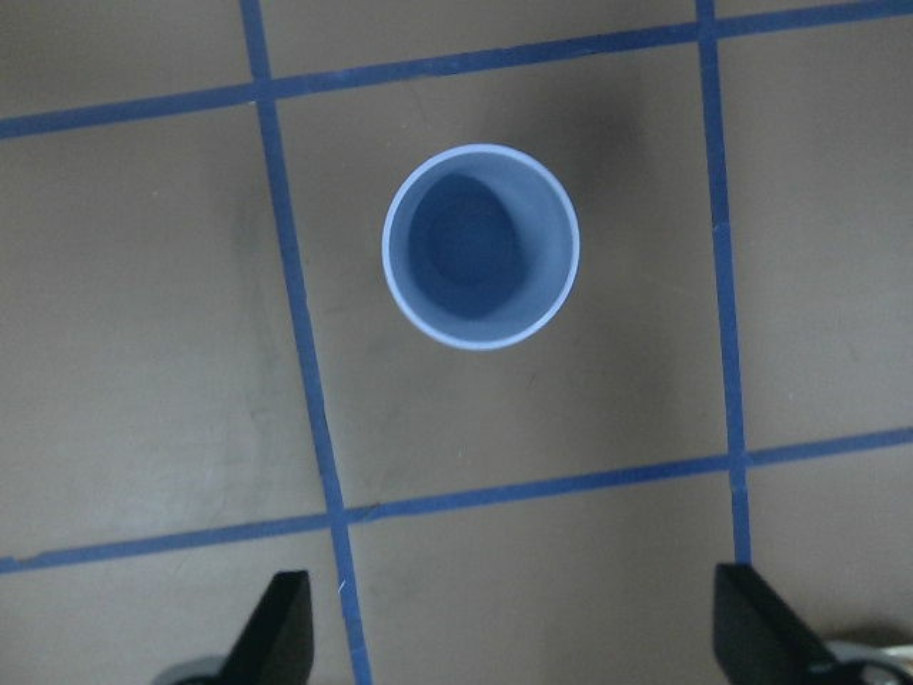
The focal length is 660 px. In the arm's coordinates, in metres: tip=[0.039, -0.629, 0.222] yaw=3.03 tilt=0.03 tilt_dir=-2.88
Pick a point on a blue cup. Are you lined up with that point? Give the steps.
Blue cup: at (480, 250)
Where the gripper would land: (469, 406)
Offset right in the picture ≈ 0.006 m
Offset up in the picture ≈ 0.087 m
Picture right, in the arm's axes = (cos(yaw), sin(yaw)) = (cos(3.03), sin(3.03)) = (-0.994, 0.111)
Picture up, in the arm's axes = (-sin(yaw), cos(yaw)) = (-0.111, -0.994)
Move = offset right · picture right + offset up · picture up = 0.006 · (-0.994, 0.111) + 0.087 · (-0.111, -0.994) = (-0.016, -0.086) m
Target = tip + move = (0.039, -0.629) + (-0.016, -0.086) = (0.023, -0.715) m
Length of the move = √((-0.016)² + (-0.086)²) = 0.087 m
Lined up (within 0.02 m)? 0.087 ≥ 0.02, so no
